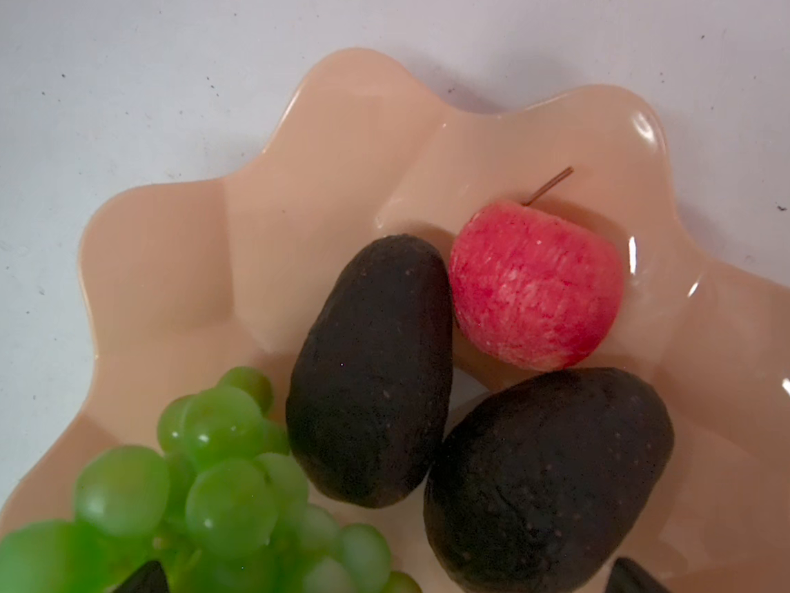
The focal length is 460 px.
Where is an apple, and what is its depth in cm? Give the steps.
Position in the image: (536, 286)
Opposite edges: (490, 204), (581, 362)
Size in the image = √((581 - 490)² + (362 - 204)²) = 182 px
Actual size ≈ 5.8 cm
Distance from the camera = focal length · actual size / size in the image = 460 · 5.8 / 182 = 14.7 cm
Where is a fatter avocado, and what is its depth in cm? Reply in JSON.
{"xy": [546, 482], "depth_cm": 13.8}
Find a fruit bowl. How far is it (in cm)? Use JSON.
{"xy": [188, 253], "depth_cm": 16.9}
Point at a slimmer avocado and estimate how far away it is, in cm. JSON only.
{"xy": [370, 372], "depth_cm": 14.9}
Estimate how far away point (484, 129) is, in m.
0.175
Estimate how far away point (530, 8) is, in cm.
24.6
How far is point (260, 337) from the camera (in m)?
0.195
